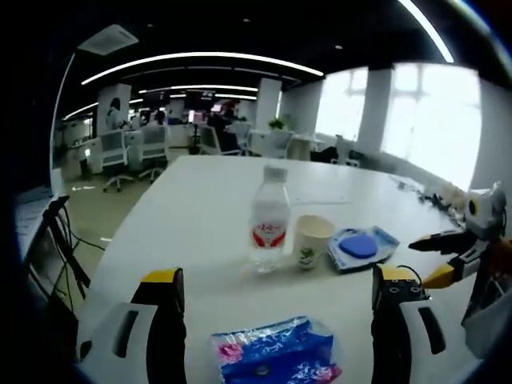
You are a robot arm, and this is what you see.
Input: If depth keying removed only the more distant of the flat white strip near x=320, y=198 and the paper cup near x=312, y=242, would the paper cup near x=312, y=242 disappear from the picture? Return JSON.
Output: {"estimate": "no"}
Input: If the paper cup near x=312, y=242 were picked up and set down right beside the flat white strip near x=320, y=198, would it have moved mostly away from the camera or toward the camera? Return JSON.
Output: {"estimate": "away from the camera"}
